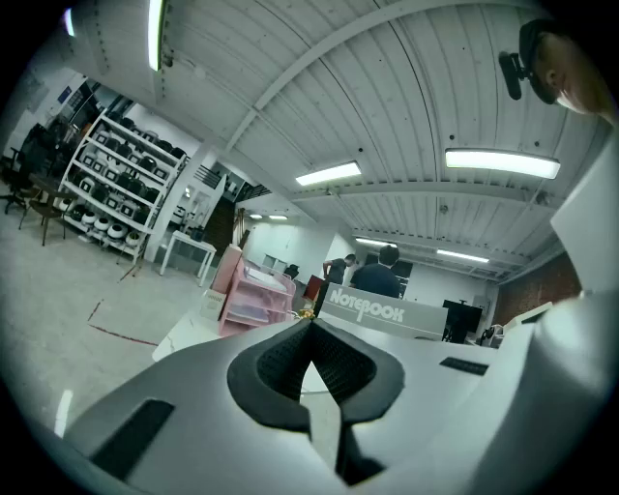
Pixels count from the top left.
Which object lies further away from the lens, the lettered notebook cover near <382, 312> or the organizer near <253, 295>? Of the lettered notebook cover near <382, 312> and the organizer near <253, 295>, the camera is farther from the organizer.
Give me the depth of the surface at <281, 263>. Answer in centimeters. The distance from the camera to the surface at <281, 263> is 456.2 centimeters.
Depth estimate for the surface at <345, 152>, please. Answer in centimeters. The surface at <345, 152> lies at roughly 189.4 centimeters from the camera.
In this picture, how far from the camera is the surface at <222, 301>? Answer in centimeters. Along the camera's viewing axis, the surface at <222, 301> is 53.5 centimeters out.
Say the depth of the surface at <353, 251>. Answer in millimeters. From where the picture was taken, the surface at <353, 251> is about 4783 millimeters away.
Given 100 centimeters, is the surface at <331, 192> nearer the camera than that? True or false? false
